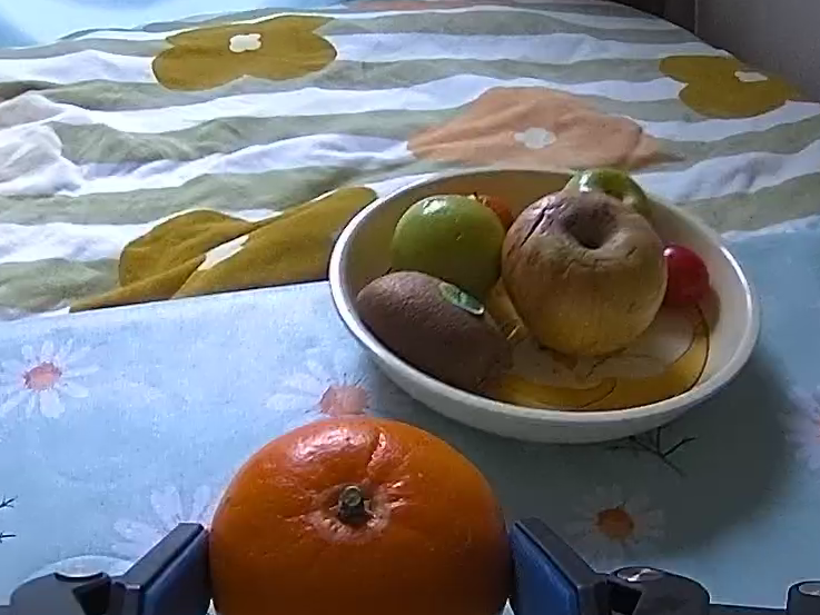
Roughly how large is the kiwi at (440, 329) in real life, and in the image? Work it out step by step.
Real span ~ 6.7 cm
Edges: (365, 286), (507, 367)
Span in the image = sqrt((507 - 365)**2 + (367 - 286)**2) = 163 px
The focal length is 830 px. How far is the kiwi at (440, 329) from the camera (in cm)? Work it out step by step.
Depth = focal length * real span / span in the image = 830 * 6.7 / 163 = 34.1 cm
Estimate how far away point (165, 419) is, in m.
0.35
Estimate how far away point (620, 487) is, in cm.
31.4
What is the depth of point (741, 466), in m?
0.32
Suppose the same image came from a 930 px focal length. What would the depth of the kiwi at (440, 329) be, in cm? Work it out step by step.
Depth = focal length * real span / span in the image = 930 * 6.7 / 163 = 38.2 cm
